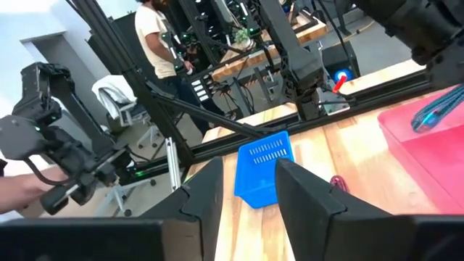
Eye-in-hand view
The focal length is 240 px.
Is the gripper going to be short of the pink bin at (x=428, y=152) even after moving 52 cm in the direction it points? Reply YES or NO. NO
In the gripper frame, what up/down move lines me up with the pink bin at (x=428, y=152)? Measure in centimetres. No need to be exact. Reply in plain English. The up/down move of the end effector in its own frame that lines it up with the pink bin at (x=428, y=152) is 11 cm down.
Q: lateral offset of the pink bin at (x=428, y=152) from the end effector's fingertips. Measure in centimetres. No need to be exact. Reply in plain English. I need to move sideways to line up with the pink bin at (x=428, y=152), and the move is 30 cm to the right.
